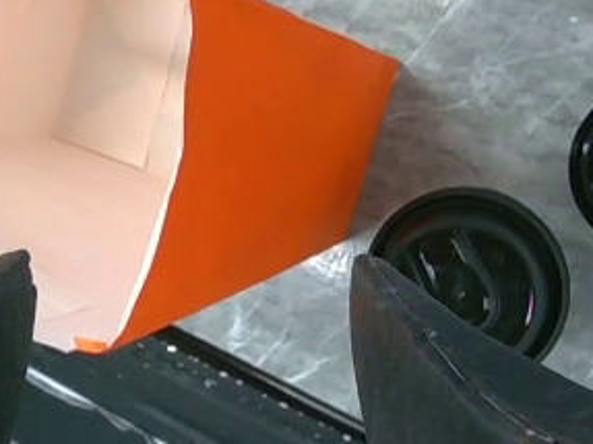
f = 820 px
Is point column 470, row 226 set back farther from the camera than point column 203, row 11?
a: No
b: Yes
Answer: b
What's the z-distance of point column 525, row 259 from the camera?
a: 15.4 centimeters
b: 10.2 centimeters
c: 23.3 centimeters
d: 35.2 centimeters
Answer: d
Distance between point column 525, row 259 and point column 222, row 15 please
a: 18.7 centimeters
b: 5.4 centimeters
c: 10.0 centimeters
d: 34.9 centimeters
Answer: a
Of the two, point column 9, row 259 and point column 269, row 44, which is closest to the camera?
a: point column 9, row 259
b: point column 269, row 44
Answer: a
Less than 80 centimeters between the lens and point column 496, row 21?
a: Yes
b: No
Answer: a
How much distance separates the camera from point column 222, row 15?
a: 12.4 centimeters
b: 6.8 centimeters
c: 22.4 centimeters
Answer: c
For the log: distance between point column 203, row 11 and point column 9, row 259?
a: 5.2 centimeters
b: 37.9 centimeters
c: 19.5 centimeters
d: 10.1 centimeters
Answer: d
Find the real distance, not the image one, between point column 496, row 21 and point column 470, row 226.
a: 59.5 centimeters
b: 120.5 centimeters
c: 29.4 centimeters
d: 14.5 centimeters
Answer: d
